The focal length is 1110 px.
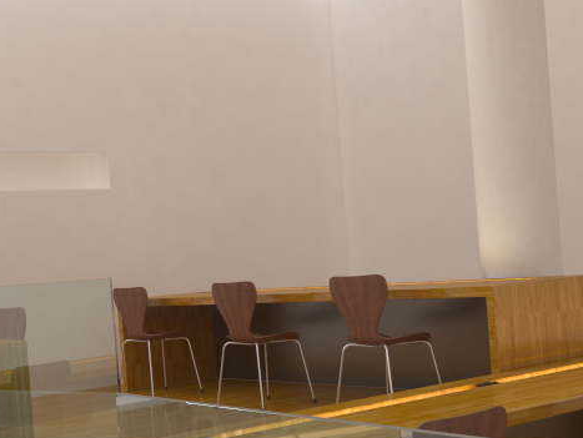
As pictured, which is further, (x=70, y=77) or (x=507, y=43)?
(x=70, y=77)

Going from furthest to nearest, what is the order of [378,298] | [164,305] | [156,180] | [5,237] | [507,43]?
[156,180] → [5,237] → [164,305] → [507,43] → [378,298]

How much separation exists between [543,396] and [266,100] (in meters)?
5.23

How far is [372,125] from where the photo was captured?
354 inches

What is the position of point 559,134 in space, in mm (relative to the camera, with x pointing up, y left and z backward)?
(574, -1826, -7594)

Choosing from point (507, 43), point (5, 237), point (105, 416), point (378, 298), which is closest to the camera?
point (105, 416)

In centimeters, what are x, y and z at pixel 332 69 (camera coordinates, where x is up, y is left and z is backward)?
(124, -34, -930)

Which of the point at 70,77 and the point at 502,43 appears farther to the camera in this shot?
the point at 70,77

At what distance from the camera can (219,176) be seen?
27.8 ft

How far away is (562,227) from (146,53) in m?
3.22

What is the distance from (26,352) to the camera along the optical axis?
3.35m

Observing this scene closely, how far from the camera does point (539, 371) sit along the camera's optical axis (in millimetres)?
4728

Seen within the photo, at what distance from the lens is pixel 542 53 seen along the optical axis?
586 cm

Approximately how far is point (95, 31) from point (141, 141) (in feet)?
2.72

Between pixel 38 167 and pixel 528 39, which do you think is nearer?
pixel 528 39

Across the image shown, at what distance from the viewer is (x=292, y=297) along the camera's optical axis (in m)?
5.88

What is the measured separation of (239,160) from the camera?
8.60 metres

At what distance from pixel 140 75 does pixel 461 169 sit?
2456 millimetres

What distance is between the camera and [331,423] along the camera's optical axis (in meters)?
2.62

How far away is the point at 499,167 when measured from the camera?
580 cm

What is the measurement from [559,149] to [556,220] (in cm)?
187

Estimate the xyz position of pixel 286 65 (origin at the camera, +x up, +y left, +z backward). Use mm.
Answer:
(1228, 41, -8978)

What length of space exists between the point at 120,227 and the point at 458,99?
2.66m
